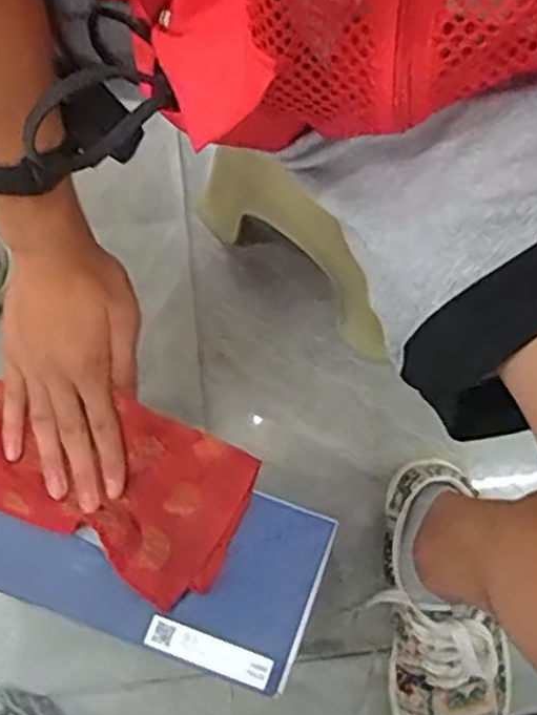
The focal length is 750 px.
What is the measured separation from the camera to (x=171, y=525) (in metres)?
0.524

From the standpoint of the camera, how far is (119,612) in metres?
0.535

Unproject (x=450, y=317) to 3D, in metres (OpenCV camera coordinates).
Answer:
(0.095, -0.021, 0.386)

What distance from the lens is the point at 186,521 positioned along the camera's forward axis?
52.5 centimetres

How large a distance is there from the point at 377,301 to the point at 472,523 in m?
0.200

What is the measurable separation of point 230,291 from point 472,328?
0.447 meters

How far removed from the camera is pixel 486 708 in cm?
64.4

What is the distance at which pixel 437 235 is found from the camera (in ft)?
1.244

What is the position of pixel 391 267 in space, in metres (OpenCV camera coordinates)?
(0.067, -0.049, 0.402)

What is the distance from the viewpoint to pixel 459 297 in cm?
37.9

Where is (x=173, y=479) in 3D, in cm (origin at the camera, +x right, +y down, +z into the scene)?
(-6.7, 8.7, 53.8)

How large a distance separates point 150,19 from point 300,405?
1.427 feet

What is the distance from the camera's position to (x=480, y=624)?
643 mm

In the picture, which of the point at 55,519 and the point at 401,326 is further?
the point at 55,519

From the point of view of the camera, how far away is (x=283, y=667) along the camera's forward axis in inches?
20.41

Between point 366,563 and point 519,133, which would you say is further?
point 366,563

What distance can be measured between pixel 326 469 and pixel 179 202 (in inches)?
13.26

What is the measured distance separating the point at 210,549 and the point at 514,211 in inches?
12.31

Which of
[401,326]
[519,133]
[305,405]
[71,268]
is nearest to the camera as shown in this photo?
[519,133]

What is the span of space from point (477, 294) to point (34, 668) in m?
0.564

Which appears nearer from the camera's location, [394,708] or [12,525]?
[12,525]

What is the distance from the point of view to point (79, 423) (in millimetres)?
535

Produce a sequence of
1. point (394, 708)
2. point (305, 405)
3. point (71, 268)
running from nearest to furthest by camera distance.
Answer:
point (71, 268) < point (394, 708) < point (305, 405)
